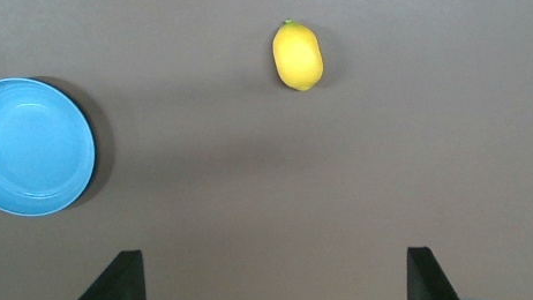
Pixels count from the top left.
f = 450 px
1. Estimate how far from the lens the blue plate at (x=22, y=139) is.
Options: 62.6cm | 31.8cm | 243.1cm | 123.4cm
62.6cm
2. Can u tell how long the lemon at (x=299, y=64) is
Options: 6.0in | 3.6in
3.6in
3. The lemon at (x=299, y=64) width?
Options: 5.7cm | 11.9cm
5.7cm
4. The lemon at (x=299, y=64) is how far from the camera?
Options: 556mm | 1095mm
556mm
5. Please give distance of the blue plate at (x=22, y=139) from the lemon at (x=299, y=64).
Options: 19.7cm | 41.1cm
41.1cm
